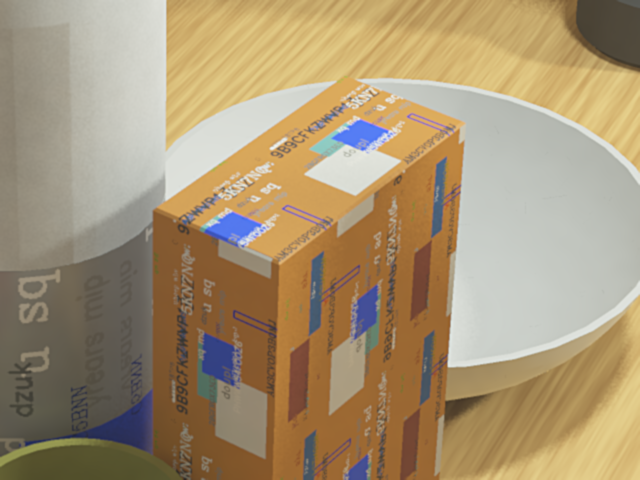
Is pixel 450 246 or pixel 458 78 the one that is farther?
pixel 458 78

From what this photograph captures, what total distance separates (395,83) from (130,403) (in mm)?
289

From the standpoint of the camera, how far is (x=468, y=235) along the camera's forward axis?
1.055 meters

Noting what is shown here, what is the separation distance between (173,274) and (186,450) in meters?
0.059

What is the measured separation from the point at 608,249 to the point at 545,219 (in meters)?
0.038

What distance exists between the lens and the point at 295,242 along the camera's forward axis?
0.734m

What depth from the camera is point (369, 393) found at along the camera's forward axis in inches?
31.46

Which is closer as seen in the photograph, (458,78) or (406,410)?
(406,410)

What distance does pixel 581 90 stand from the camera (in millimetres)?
1163

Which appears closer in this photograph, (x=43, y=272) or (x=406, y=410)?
(x=43, y=272)

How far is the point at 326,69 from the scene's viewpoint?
117.1 cm

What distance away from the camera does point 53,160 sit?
750 millimetres

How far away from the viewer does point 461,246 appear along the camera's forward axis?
1053mm

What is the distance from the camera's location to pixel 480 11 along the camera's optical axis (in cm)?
121.7

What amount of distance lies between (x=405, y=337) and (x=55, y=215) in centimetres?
11.4

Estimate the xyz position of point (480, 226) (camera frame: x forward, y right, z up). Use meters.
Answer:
(1.056, 0.061, 0.005)

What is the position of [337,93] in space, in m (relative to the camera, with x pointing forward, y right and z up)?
(0.799, 0.005, 0.042)

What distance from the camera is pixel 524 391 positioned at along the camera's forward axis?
3.239 ft

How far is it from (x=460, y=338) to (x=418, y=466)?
0.541 feet

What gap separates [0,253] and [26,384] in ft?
0.150

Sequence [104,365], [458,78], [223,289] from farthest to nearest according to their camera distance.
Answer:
[458,78], [104,365], [223,289]

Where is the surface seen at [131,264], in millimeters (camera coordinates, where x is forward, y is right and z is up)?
(788, -54, -7)

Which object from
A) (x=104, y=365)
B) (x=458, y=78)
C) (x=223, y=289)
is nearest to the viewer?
(x=223, y=289)
